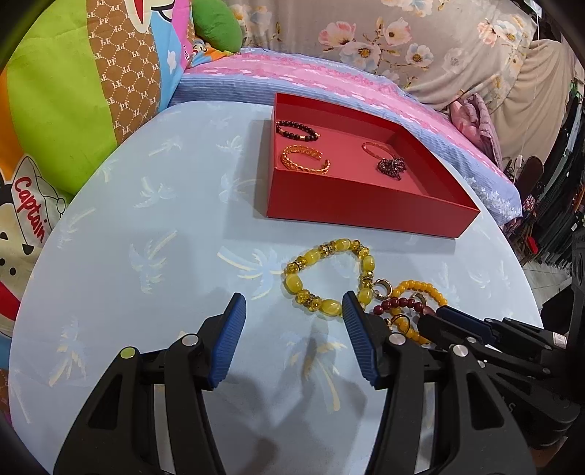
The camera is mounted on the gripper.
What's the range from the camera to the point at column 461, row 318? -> Its depth is about 128mm.
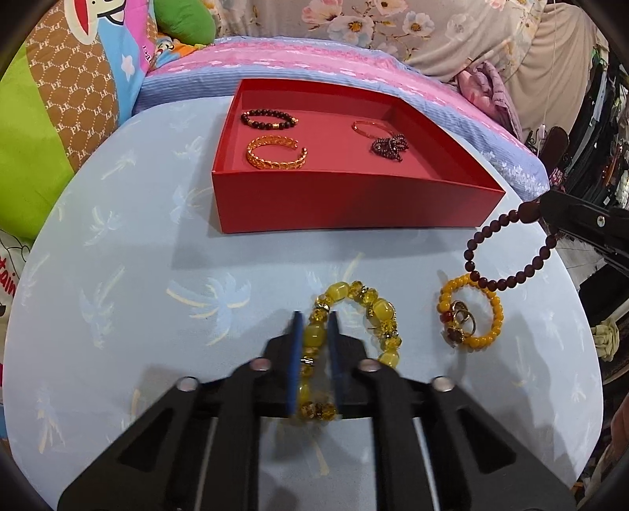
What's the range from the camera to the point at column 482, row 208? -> Its depth is about 179mm.
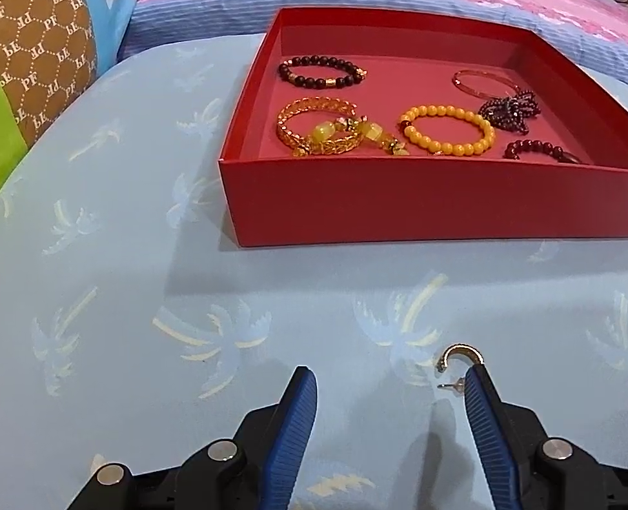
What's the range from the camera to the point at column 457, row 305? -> Its depth is about 159mm.
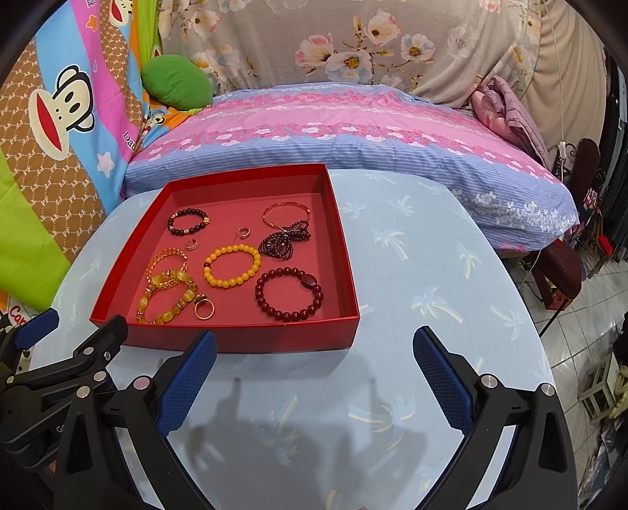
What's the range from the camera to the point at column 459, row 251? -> Its depth is about 260mm.
